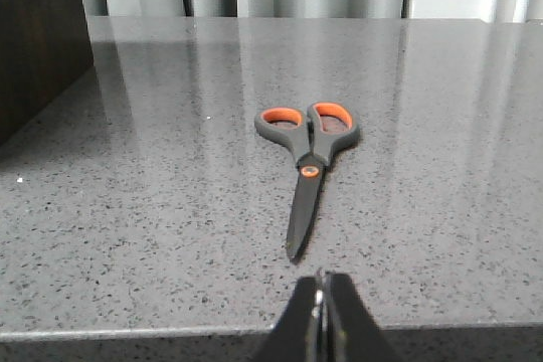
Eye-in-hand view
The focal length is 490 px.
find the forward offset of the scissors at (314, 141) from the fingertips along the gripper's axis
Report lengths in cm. about 23.8 cm
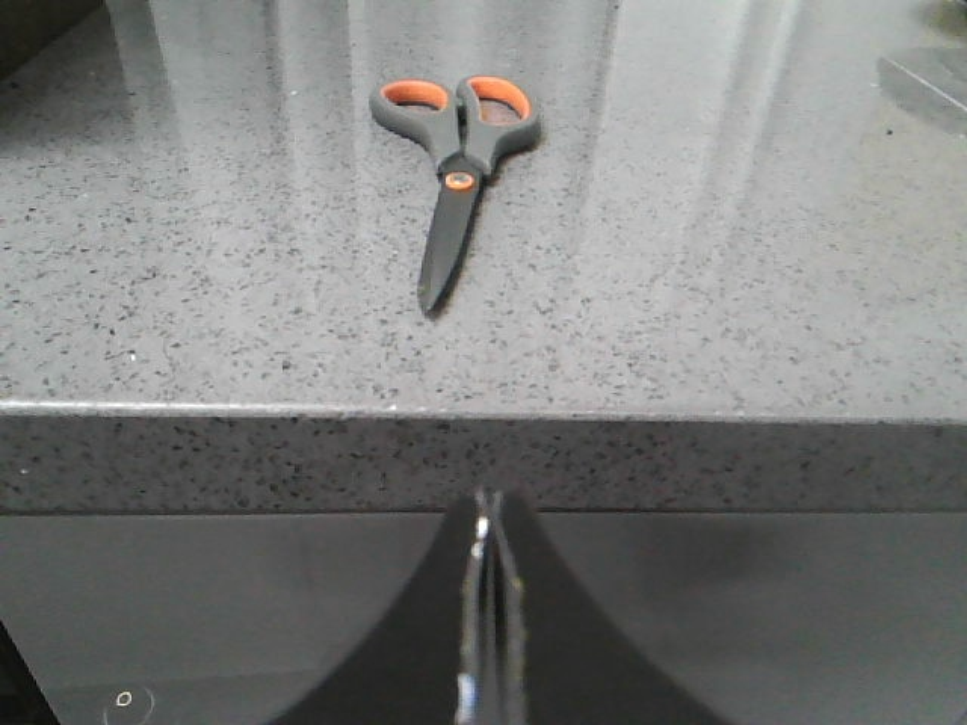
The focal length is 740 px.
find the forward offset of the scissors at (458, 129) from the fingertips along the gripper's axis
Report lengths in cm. about 24.1 cm
